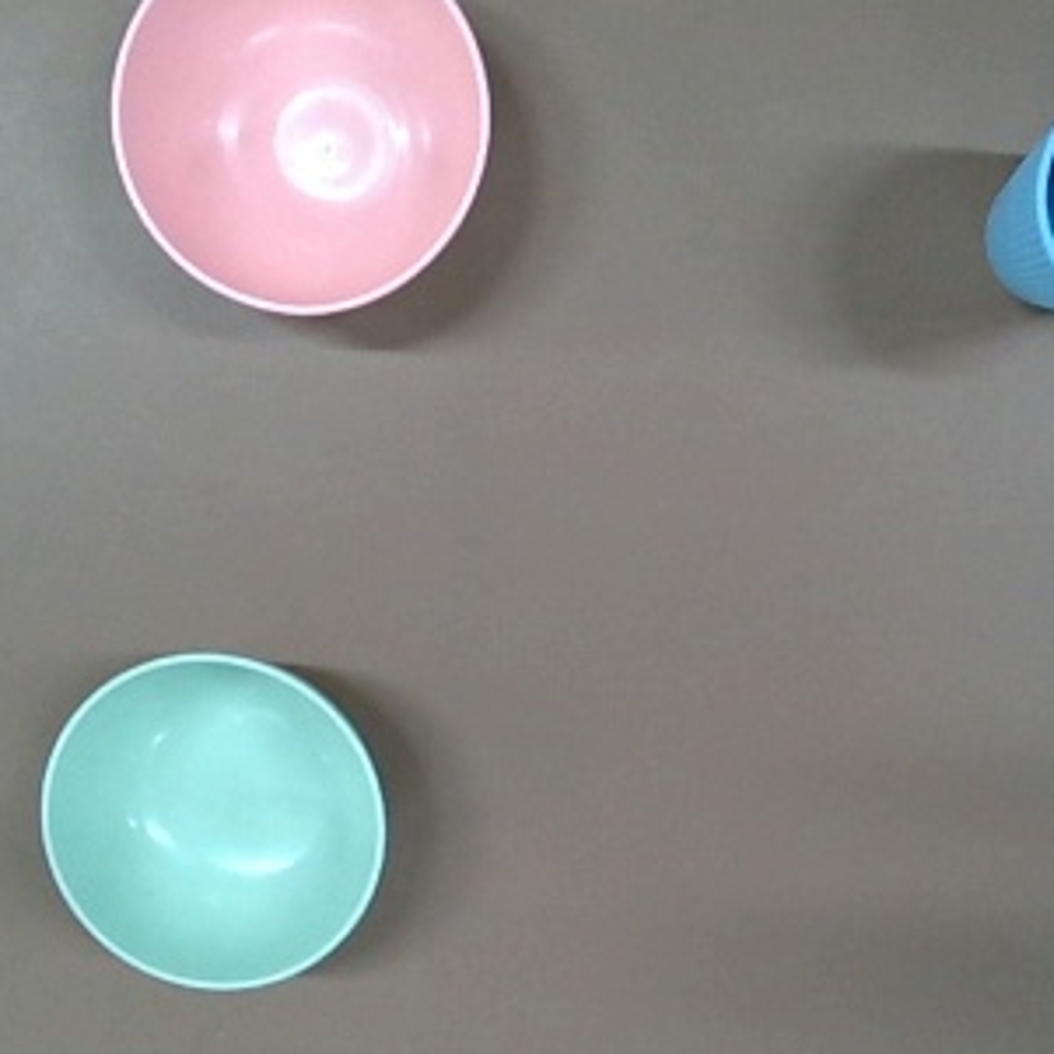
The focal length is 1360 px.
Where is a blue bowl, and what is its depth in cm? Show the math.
Position in the image: (211, 793)
Edges: (43, 822), (383, 822)
Size in pixels = 383 - 43 = 340 px
Real size ≈ 13.6 cm
Distance = focal length * real size / size in pixels = 1360 * 13.6 / 340 = 54.4 cm
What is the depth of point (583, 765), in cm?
57.2
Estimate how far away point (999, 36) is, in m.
0.514
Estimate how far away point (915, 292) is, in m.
0.532
